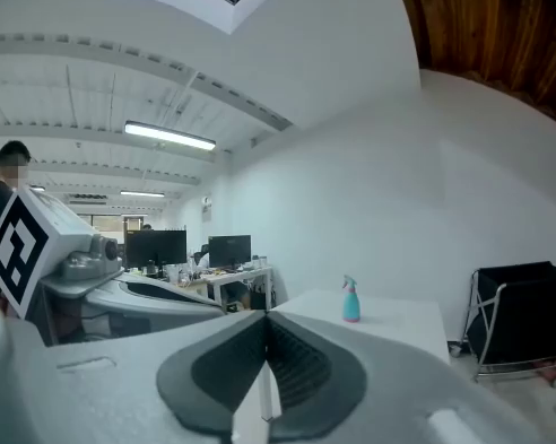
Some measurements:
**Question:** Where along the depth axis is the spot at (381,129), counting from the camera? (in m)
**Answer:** 1.474 m

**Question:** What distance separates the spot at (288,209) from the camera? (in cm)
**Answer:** 222.5 cm

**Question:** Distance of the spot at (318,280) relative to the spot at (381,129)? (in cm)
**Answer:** 176.6 cm

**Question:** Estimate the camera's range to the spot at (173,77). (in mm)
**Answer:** 1226 mm

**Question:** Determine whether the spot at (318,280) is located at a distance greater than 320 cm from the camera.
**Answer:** No

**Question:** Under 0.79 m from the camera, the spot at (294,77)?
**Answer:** No

